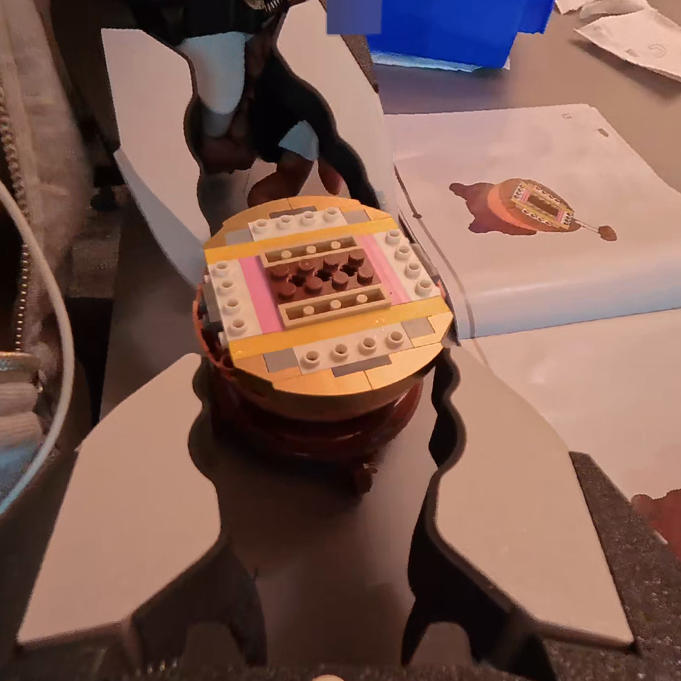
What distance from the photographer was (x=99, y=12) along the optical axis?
16.2cm

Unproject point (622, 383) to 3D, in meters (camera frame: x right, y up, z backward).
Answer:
(0.124, -0.021, -0.203)

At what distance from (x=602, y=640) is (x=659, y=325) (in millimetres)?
214

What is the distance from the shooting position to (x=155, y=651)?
60 mm

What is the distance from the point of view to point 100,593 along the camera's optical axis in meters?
0.060

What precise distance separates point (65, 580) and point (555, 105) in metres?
0.412

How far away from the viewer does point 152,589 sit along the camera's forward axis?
60mm

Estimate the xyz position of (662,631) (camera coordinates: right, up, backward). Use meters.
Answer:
(0.042, -0.039, -0.057)

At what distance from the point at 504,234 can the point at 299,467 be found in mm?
171

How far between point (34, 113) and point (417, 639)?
224mm

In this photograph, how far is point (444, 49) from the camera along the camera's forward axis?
0.373 metres

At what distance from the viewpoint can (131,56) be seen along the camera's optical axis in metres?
0.163

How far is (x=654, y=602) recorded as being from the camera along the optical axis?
0.199ft

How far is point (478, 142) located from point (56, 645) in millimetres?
342

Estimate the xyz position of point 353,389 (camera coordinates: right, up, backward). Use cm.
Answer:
(0.3, -1.4, -11.7)

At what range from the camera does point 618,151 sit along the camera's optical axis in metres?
0.327

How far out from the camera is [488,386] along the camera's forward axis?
0.108m
